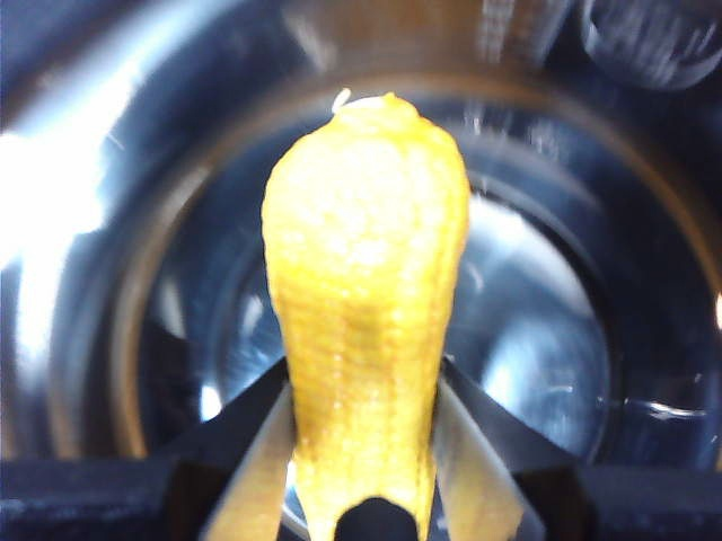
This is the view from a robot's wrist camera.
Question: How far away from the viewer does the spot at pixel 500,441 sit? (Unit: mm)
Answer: Somewhere near 88 millimeters.

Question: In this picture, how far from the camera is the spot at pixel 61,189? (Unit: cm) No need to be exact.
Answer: About 15 centimeters from the camera.

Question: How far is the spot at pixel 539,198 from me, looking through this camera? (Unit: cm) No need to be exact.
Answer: 18 centimeters or so.

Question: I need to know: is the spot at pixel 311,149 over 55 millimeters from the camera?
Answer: yes

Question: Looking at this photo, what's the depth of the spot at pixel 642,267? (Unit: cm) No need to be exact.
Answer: 18 centimeters, roughly.

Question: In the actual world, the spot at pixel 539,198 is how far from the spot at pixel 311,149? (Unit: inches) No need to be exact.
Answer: Somewhere around 5 inches.

